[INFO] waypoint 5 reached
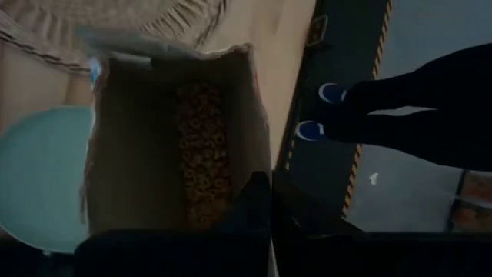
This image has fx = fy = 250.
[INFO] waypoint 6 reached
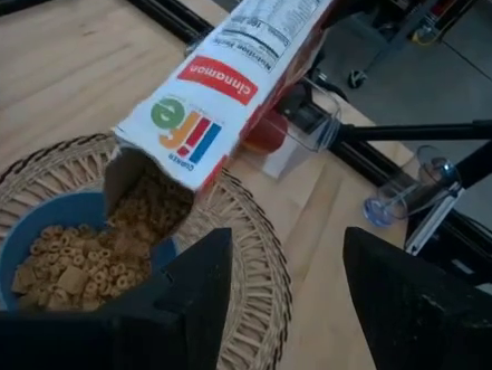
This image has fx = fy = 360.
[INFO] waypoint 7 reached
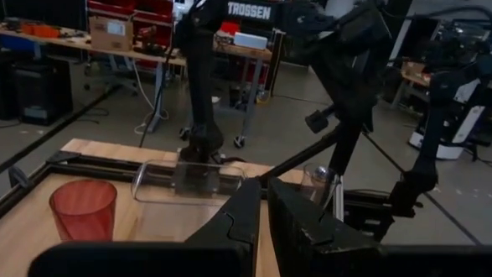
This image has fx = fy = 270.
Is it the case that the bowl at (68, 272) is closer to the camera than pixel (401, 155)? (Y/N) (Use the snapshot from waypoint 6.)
Y
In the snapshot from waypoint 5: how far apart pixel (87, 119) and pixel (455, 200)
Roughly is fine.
7 feet
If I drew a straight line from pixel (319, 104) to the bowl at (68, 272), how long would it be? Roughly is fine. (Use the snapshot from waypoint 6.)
2 feet
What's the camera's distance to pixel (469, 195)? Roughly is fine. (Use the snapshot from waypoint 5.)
6 feet
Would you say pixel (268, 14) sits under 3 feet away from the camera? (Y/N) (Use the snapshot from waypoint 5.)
Y
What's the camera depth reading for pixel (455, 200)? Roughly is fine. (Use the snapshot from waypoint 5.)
6 feet
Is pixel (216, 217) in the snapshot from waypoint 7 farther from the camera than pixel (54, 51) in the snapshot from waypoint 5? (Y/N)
N
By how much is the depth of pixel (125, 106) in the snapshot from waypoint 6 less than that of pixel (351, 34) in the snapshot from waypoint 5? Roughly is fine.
3 feet
